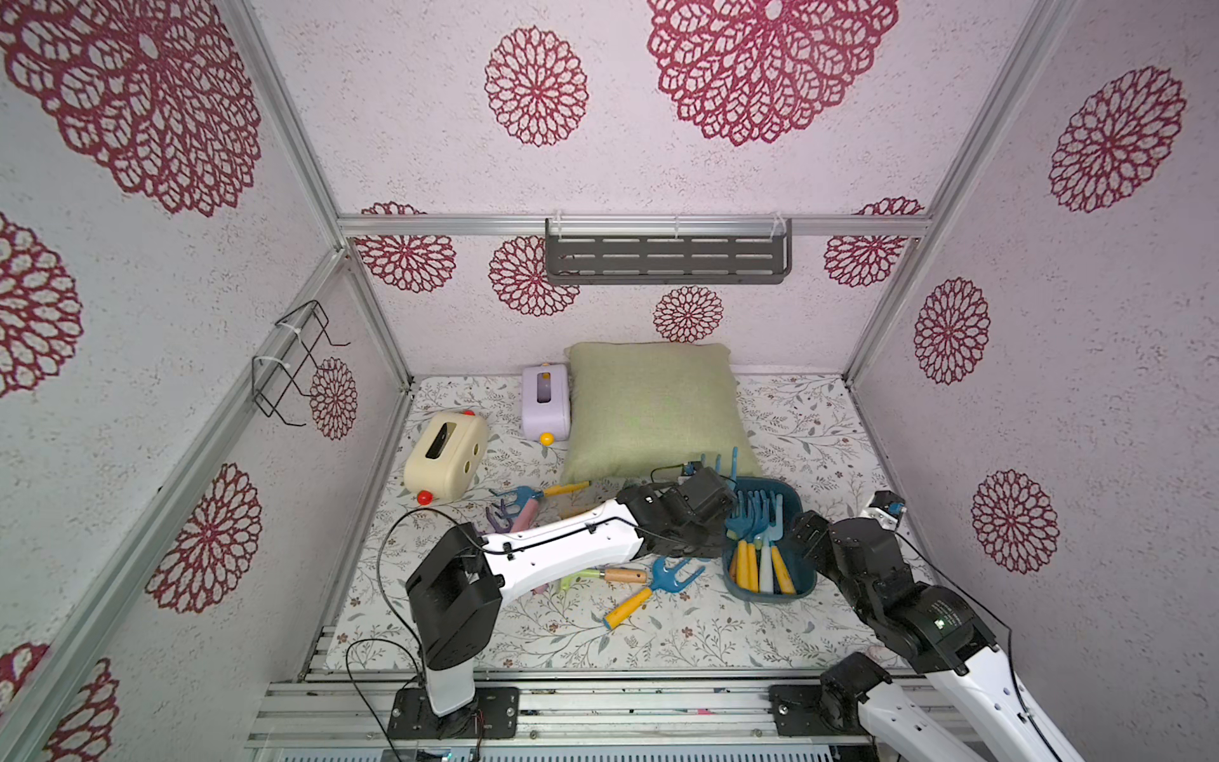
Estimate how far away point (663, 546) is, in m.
0.58
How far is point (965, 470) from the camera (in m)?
0.91
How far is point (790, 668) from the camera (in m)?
0.81
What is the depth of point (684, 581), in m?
0.90
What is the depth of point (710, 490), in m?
0.60
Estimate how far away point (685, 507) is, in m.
0.61
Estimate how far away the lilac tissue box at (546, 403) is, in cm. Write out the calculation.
Real size ≈ 10.8 cm
Opposite edges: (522, 403), (569, 403)
Apparent size = 569 − 522 = 47 px
Focal length ≈ 470 px
Depth = focal length × real size / apparent size = 470 × 10.8 / 47 = 108.0 cm
